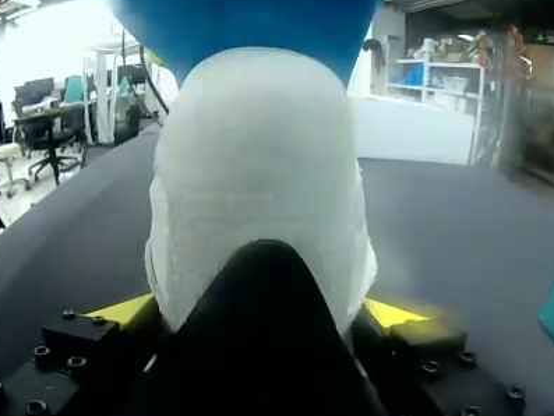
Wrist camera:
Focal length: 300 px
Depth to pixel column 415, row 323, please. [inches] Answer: 3.2 inches.
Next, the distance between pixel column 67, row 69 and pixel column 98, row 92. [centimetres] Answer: 275.1 centimetres.
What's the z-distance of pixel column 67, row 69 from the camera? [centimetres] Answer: 328.8 centimetres.
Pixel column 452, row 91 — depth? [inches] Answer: 121.2 inches.
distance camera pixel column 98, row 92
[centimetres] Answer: 173.6 centimetres.
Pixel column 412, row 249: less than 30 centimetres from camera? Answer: Yes.
